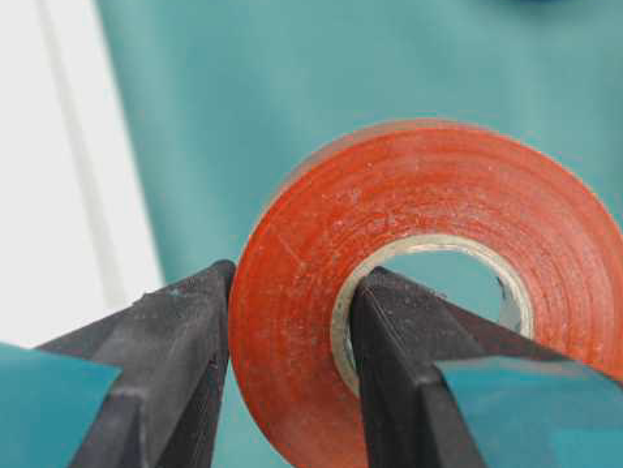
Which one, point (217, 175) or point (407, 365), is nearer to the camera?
point (407, 365)

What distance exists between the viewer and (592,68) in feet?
1.39

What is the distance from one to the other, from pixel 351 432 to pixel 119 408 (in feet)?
0.25

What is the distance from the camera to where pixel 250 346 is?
150mm

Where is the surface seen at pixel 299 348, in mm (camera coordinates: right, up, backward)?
(-2, -21, -150)

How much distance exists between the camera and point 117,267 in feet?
1.31

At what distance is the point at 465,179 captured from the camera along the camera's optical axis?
140mm

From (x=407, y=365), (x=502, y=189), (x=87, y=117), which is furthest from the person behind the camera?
(x=87, y=117)

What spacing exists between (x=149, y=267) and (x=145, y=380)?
1.122 feet

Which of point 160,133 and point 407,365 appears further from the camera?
point 160,133

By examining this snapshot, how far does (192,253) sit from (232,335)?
0.958ft

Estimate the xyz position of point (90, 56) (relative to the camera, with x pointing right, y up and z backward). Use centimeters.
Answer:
(-11.5, 9.2, -42.8)

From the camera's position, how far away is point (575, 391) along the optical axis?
90mm

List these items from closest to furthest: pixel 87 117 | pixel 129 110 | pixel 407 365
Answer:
pixel 407 365
pixel 87 117
pixel 129 110

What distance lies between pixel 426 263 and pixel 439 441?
1.150ft

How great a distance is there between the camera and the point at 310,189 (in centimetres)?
14.1

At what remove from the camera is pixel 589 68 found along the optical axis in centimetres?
42.4

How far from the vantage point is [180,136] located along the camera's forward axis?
434 millimetres

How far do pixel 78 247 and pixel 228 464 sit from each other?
142 millimetres

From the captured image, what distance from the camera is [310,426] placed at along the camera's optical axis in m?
0.15

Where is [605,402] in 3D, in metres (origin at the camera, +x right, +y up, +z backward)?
(0.031, -0.018, -0.088)

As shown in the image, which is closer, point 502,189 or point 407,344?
point 407,344

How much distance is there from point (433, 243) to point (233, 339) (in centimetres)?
4.0
